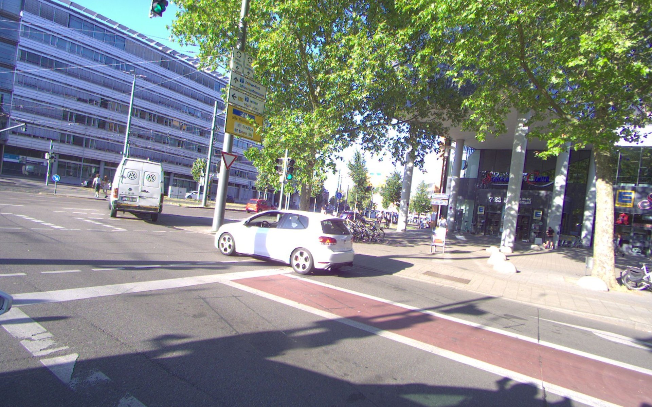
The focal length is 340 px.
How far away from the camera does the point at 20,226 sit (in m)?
9.44

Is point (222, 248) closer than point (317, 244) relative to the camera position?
No

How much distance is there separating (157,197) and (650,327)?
1616cm

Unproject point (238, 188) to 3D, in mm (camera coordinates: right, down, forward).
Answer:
(-21144, -5647, 79696)

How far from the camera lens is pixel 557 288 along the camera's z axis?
9.81 m

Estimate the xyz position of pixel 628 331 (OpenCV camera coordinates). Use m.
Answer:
(5.85, 2.23, 6.53)

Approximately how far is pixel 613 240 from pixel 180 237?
1462 centimetres

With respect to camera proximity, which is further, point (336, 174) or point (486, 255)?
point (486, 255)

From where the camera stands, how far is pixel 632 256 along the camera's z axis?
28.6m

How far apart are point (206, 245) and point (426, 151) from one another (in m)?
16.7

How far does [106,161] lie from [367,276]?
196 feet

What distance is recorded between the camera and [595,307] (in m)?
7.88

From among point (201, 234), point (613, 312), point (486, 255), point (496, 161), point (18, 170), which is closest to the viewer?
point (613, 312)

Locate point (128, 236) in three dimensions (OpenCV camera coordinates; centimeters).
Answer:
(-616, 71, 1035)

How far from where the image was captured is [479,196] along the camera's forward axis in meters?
35.3

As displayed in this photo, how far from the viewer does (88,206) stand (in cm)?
1870

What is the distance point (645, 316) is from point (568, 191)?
3137 cm

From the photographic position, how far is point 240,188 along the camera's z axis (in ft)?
261

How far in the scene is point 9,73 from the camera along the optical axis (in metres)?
47.4

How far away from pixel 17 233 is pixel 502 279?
1319cm

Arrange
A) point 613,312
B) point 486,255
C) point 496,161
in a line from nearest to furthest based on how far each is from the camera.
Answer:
point 613,312, point 486,255, point 496,161

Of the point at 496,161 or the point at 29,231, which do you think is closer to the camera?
the point at 29,231

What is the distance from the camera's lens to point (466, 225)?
39.9 m
